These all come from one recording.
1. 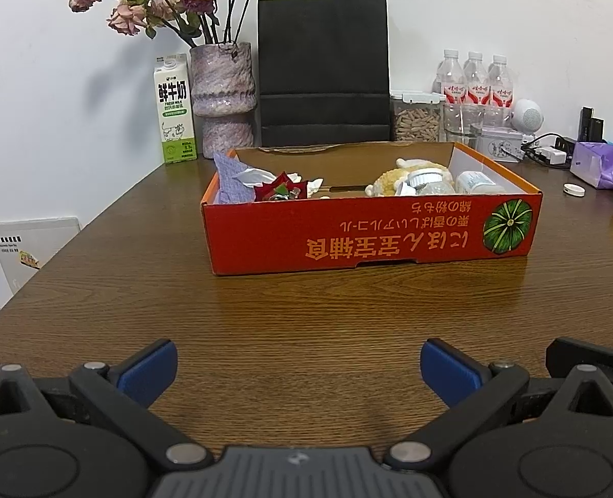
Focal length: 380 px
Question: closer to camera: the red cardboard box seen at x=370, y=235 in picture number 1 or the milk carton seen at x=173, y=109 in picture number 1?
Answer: the red cardboard box

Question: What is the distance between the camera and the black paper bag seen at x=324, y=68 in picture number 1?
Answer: about 68.6 cm

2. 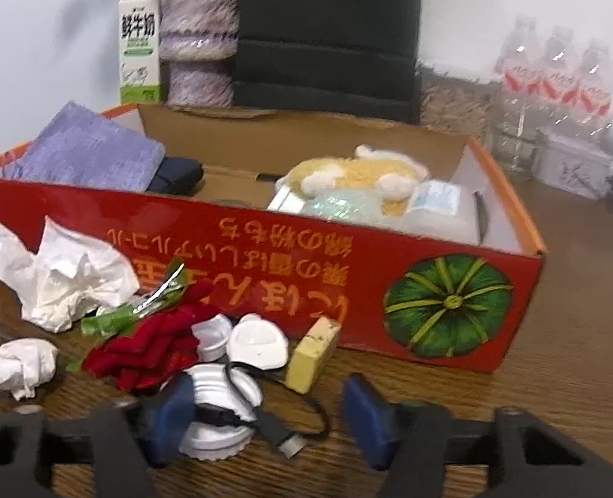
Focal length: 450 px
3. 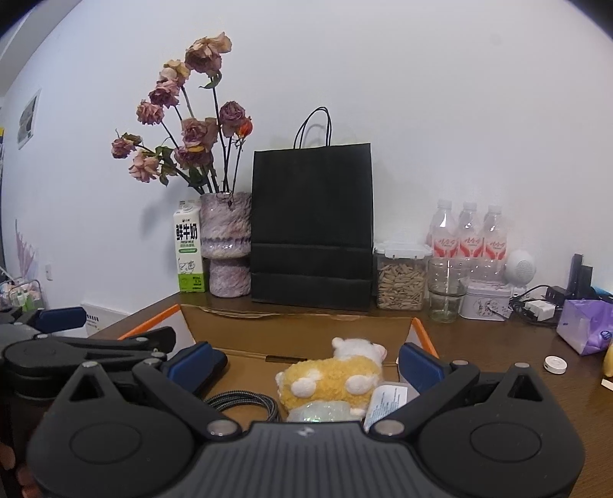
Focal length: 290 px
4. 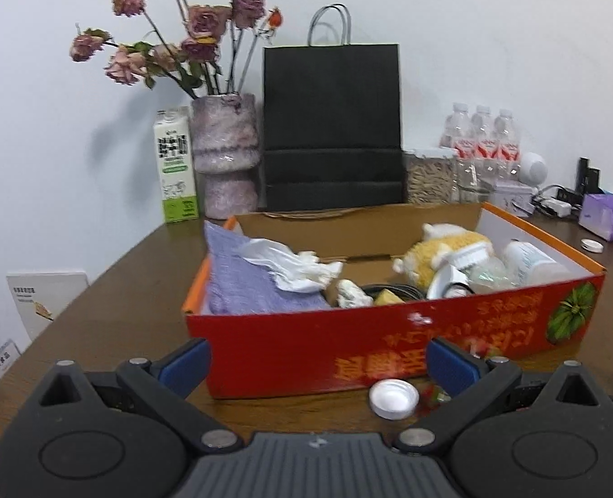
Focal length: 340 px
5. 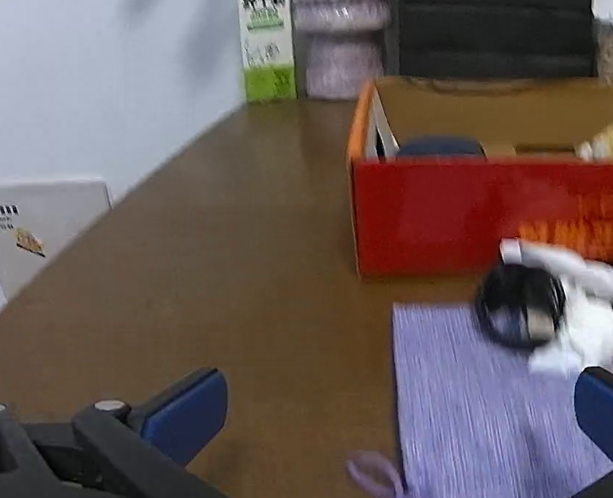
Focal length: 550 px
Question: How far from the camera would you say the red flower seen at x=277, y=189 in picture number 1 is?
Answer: about 33.0 cm

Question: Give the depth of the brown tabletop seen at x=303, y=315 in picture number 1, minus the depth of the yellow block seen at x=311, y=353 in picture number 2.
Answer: 11.7 cm

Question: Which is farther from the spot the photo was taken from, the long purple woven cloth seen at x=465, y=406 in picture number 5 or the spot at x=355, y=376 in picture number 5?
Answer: the spot at x=355, y=376 in picture number 5

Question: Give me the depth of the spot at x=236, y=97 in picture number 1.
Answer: about 71.2 cm

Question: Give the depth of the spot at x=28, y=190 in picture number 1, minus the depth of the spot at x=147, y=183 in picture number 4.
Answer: 18.5 cm

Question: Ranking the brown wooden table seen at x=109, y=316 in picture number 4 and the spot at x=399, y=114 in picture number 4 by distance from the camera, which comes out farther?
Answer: the spot at x=399, y=114 in picture number 4

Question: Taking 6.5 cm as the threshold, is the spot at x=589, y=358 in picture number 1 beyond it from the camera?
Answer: yes

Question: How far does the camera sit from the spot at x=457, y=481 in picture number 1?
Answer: about 4.9 cm

